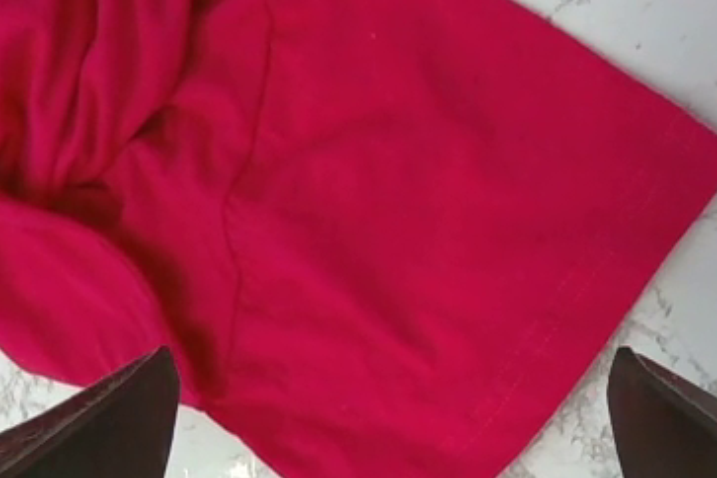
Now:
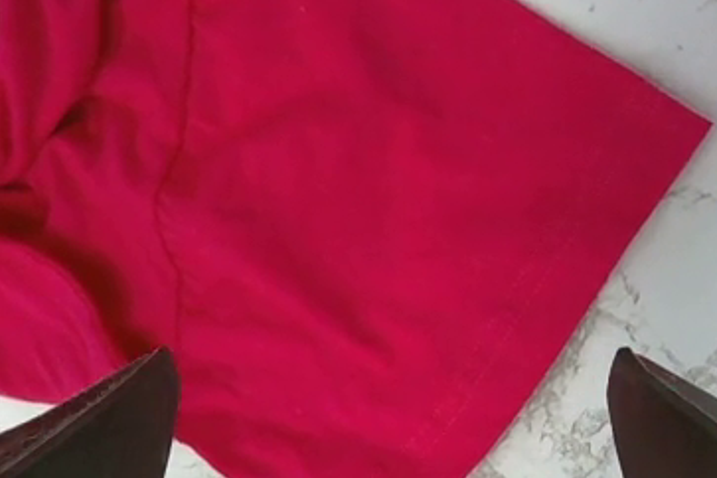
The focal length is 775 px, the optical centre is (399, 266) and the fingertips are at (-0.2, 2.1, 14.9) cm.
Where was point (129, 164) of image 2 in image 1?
[201, 169]
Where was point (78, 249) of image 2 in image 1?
[146, 245]
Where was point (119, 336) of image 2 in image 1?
[178, 329]
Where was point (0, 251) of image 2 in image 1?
[75, 243]
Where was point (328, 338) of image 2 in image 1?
[377, 339]
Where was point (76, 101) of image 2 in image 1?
[157, 110]
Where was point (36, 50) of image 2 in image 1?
[127, 61]
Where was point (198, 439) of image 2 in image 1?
[246, 431]
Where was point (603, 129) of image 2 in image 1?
[644, 155]
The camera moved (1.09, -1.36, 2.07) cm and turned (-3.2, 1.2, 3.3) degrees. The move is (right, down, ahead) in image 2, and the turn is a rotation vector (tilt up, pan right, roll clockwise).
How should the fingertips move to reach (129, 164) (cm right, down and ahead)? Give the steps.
In image 1: (201, 169)
Lens distortion: small
Without the rotation = (201, 169) rotated by (3.2, -1.2, -3.3) degrees = (175, 136)
Parallax in x = 175 − 129 = 46 px
Pixels from centre = 175 − 399 = -224 px
Depth = (focal length × move right − pixels from centre × move ahead) ÷ parallax = (775 × 1.09 − (-224) × 2.07) ÷ 46 = (844.75 − (-463.68)) ÷ 46 = 1308.43 ÷ 46 = 28.4 cm
Right of the camera = (x − centre x) × depth ÷ focal length = (129 − 399) × 28.4 ÷ 775 = -9.9 cm
Down from the camera = (y − centre y) × depth ÷ focal length = (164 − 266) × 28.4 ÷ 775 = -3.7 cm
Offset = (right, down, depth) − fingertips = (-9.9, -3.7, 28.4) − (-0.2, 2.1, 14.9) = (-9.7, -5.8, 13.5) cm
Would the fingertips close on that exact spot? no
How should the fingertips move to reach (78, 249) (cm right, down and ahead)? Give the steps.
In image 1: (146, 245)
Lens distortion: small
Without the rotation = (146, 245) rotated by (3.2, -1.2, -3.3) degrees = (125, 217)
Parallax in x = 125 − 78 = 47 px
Pixels from centre = 125 − 399 = -274 px
Depth = (focal length × move right − pixels from centre × move ahead) ÷ parallax = (775 × 1.09 − (-274) × 2.07) ÷ 47 = (844.75 − (-567.18)) ÷ 47 = 1411.93 ÷ 47 = 30.0 cm
Right of the camera = (x − centre x) × depth ÷ focal length = (78 − 399) × 30.0 ÷ 775 = -12.4 cm
Down from the camera = (y − centre y) × depth ÷ focal length = (249 − 266) × 30.0 ÷ 775 = -0.7 cm
Offset = (right, down, depth) − fingertips = (-12.4, -0.7, 30.0) − (-0.2, 2.1, 14.9) = (-12.2, -2.8, 15.1) cm
Would the fingertips close on that exact spot? no
